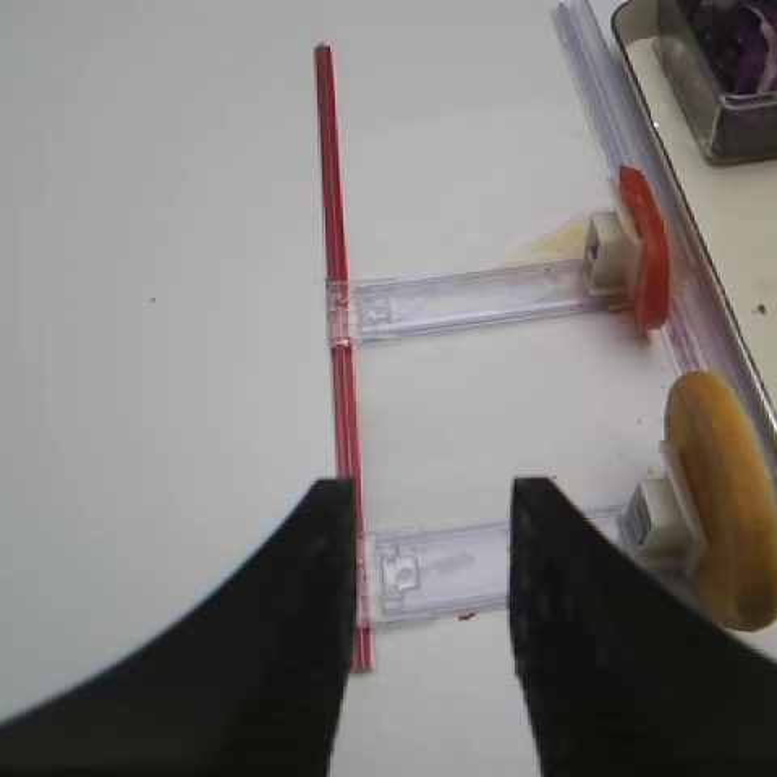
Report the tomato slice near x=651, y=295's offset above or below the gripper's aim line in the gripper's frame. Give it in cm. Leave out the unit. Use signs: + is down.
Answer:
3.4
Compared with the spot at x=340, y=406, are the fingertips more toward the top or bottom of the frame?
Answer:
bottom
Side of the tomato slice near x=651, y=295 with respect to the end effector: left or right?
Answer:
right
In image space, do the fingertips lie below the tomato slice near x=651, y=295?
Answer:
yes
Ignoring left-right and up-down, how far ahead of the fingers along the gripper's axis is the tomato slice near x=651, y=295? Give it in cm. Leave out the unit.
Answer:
23.0
